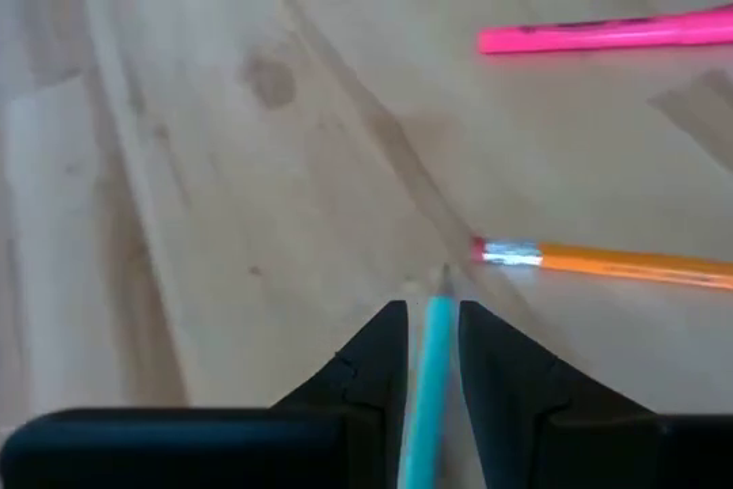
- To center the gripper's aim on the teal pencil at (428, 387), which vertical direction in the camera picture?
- down
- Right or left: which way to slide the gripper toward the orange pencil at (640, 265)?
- right
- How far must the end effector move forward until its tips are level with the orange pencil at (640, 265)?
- 0.9 inches
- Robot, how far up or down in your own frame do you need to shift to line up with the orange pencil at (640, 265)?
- up 0.3 inches
